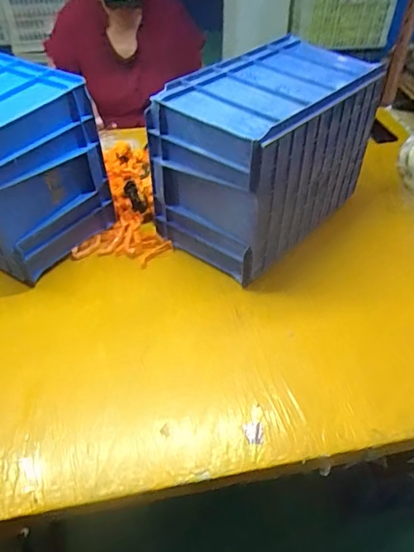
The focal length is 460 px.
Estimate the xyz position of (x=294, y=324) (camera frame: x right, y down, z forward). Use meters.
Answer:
(0.177, 0.099, 0.916)

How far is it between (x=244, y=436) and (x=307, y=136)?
22.10 inches

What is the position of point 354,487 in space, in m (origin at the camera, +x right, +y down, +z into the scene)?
(0.400, 0.575, 1.205)

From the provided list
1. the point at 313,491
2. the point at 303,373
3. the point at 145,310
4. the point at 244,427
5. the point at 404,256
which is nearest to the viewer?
the point at 244,427

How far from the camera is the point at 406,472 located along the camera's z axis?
1.148 m

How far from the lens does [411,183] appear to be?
4.244 ft

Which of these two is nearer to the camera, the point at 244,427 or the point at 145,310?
the point at 244,427

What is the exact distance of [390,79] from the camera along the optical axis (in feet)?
5.360

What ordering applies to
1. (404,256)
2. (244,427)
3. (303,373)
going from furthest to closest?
(404,256)
(303,373)
(244,427)

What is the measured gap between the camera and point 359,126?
1.049 meters

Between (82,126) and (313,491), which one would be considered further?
(313,491)

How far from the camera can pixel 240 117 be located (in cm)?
88.1

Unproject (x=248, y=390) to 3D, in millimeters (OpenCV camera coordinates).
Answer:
(75, 208, 817)

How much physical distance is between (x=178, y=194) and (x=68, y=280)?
0.995 feet

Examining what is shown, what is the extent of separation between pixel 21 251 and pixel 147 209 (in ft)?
1.036

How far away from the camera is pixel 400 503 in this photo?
1195 mm

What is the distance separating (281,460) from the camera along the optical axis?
0.712 metres

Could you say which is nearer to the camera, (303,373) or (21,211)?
(303,373)

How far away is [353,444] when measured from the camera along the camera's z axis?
726mm

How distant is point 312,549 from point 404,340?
0.712 metres

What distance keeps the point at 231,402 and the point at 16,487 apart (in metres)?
0.366

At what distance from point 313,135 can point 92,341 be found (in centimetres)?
58.6

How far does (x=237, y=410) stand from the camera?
2.578ft
